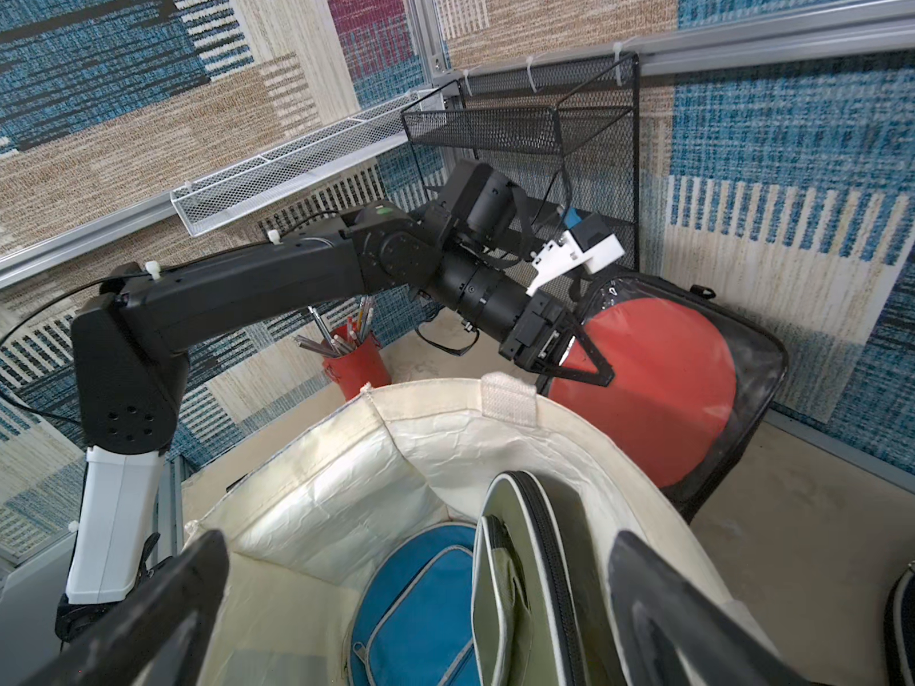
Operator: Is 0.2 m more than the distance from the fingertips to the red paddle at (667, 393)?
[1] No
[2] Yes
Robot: 1
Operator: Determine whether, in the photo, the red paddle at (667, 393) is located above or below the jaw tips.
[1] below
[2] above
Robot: 2
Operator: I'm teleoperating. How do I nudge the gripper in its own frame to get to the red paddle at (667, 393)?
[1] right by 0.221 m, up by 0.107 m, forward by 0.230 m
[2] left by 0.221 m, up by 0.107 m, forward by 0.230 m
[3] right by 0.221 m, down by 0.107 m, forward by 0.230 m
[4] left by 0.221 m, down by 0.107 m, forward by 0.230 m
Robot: 3
